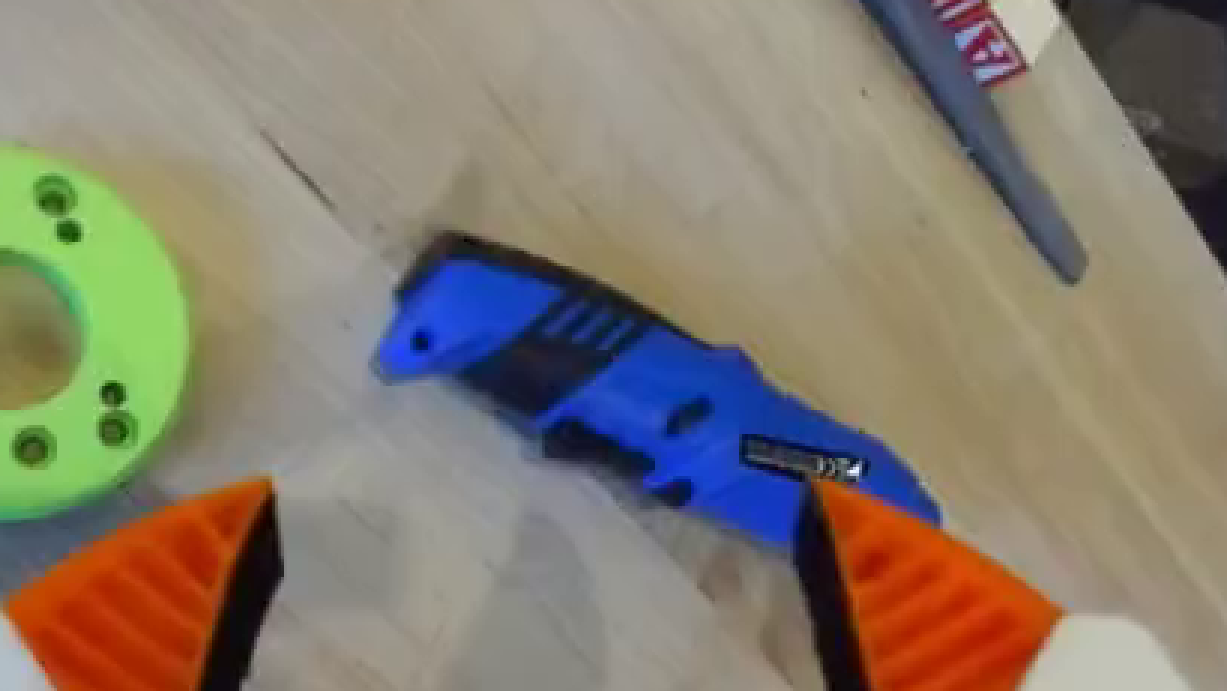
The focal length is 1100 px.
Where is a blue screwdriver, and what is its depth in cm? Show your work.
Location: (656, 408)
Edge pixels: (631, 484), (700, 341)
Size in pixels = √((700 − 631)² + (484 − 341)²) = 159 px
True size ≈ 4.7 cm
Depth = focal length × true size / size in pixels = 1100 × 4.7 / 159 = 32.5 cm
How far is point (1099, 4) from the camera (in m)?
1.758
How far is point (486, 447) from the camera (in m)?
0.336
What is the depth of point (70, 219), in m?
0.265
